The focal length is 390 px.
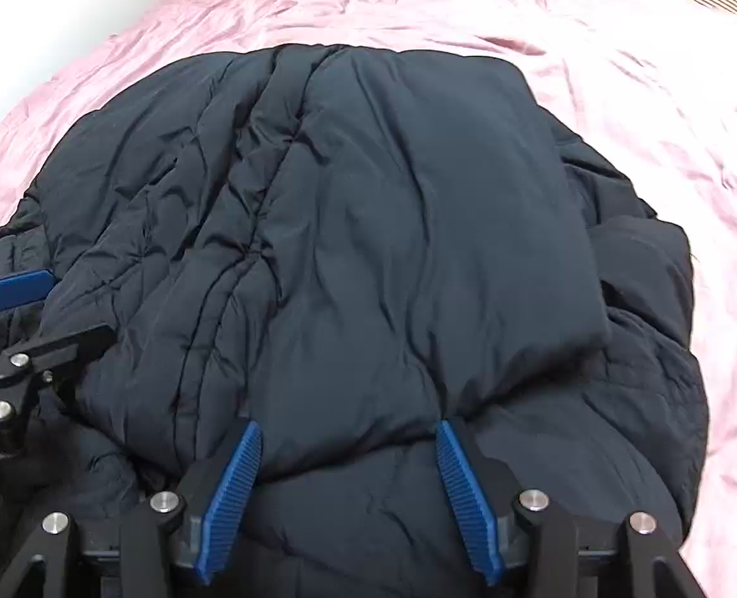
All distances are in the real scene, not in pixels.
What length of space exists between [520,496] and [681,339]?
13.3 centimetres

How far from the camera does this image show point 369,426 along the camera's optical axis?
0.115 meters

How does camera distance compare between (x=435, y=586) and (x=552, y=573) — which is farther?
(x=435, y=586)

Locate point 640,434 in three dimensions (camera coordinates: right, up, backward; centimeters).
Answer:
(10.2, -4.8, -11.4)

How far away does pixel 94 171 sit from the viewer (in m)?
0.200

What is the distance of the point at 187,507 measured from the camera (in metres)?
0.068

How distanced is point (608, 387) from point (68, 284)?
0.254m

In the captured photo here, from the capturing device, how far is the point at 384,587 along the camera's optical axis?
0.307ft

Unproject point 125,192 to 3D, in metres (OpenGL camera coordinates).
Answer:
(-0.141, 0.065, -0.192)

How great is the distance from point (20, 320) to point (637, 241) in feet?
1.184

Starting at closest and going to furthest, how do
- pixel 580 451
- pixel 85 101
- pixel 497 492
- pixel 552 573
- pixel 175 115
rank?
pixel 552 573 → pixel 497 492 → pixel 580 451 → pixel 175 115 → pixel 85 101

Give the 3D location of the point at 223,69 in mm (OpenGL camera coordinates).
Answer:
(-89, 148, -206)

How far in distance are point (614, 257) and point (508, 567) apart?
0.157 m

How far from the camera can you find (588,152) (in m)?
0.205

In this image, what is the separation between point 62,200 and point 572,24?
2.018 feet

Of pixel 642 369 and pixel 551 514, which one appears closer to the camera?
pixel 551 514

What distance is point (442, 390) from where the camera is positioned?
119 mm

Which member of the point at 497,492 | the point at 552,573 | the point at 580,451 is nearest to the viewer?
the point at 552,573

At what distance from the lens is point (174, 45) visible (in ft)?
1.483

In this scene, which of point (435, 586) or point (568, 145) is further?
point (568, 145)

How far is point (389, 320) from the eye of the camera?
13.0cm

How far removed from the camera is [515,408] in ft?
0.415

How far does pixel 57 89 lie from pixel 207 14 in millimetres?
309
